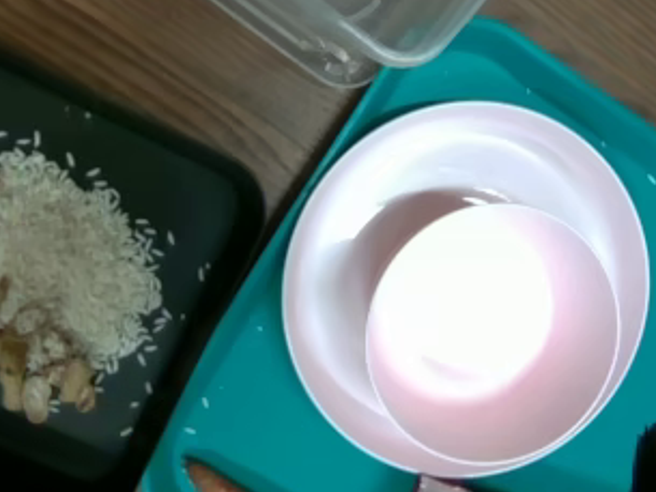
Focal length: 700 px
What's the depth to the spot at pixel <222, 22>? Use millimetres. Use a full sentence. The spot at pixel <222, 22> appears at a camera distance of 332 millimetres.
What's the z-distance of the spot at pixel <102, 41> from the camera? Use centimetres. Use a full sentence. The camera sees the spot at pixel <102, 41> at a depth of 32.4 centimetres.
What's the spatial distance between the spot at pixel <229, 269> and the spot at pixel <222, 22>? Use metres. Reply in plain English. Straight-line distance, the spot at pixel <229, 269> to the spot at pixel <222, 22>: 0.120 metres.
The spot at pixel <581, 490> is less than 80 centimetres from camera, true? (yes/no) Yes.
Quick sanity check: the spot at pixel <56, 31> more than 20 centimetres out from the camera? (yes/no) Yes.
